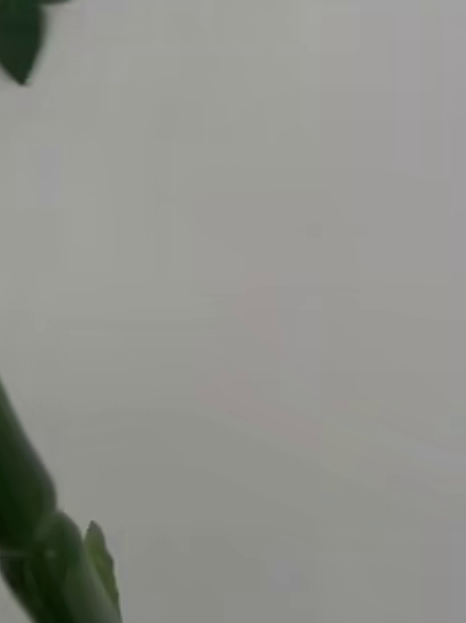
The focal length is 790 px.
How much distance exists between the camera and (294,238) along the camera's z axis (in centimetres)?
38.8

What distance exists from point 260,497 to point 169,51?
0.820ft

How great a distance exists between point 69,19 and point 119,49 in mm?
47

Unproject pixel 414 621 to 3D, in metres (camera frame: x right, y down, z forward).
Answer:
(0.071, 0.123, 0.328)

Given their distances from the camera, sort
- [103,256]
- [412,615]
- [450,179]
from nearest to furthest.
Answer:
[412,615] → [450,179] → [103,256]

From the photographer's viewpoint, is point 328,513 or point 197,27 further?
point 197,27

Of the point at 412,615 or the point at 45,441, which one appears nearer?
the point at 412,615

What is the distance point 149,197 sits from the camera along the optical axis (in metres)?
0.421

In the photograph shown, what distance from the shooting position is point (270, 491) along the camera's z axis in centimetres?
35.9

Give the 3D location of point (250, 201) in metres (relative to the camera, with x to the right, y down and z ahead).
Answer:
(0.008, -0.056, 0.401)

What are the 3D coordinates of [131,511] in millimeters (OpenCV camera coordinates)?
(-49, 95, 377)

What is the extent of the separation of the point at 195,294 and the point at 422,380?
0.381 ft

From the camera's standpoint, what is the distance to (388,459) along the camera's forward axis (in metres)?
0.347

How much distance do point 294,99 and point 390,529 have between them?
8.42 inches

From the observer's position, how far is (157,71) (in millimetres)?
441

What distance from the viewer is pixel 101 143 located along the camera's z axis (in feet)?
1.444

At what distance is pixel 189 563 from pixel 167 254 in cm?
15.1

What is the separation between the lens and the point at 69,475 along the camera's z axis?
1.286 feet

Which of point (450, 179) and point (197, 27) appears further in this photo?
point (197, 27)

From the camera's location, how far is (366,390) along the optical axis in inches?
14.09

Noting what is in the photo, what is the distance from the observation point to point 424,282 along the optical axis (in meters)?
0.363

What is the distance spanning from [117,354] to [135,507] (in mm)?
76

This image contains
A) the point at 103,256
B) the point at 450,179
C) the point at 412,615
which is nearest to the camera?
the point at 412,615
